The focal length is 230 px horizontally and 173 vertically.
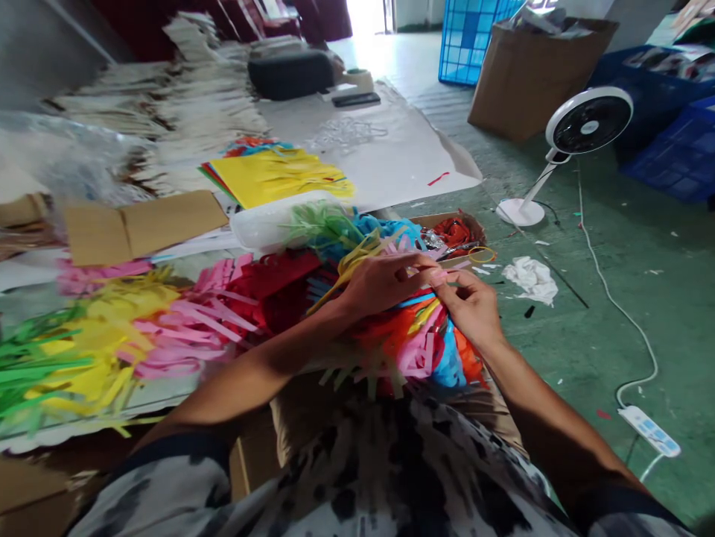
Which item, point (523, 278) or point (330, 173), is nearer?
point (523, 278)

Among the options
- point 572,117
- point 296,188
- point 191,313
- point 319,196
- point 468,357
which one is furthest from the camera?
point 572,117

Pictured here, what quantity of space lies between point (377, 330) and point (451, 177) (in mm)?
478

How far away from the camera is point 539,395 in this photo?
23.9 centimetres

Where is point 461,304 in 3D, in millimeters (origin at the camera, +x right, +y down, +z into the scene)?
(130, 60, 272)

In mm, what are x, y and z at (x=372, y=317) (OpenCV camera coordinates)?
(22, 86, 307)

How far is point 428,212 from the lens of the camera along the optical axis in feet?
4.818

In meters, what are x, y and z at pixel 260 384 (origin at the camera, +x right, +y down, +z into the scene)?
(-0.099, 0.163, 0.267)

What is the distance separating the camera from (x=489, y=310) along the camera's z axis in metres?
0.269

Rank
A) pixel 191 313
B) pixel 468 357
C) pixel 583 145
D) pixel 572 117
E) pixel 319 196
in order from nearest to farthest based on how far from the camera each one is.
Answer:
pixel 468 357, pixel 191 313, pixel 319 196, pixel 572 117, pixel 583 145

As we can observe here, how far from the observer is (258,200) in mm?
514

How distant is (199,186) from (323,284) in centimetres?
42.2

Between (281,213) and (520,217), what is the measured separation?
4.802 ft

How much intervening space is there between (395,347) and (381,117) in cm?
86.3

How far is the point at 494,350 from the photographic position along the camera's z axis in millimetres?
259

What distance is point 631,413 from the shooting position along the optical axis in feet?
2.512

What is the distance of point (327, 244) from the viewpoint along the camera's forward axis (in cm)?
40.2

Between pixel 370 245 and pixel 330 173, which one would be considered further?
pixel 330 173

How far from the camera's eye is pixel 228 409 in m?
0.260

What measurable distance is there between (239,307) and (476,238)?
1032 mm

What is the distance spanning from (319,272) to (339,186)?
0.291m

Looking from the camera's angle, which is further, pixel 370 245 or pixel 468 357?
pixel 370 245

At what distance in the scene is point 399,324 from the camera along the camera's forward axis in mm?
308
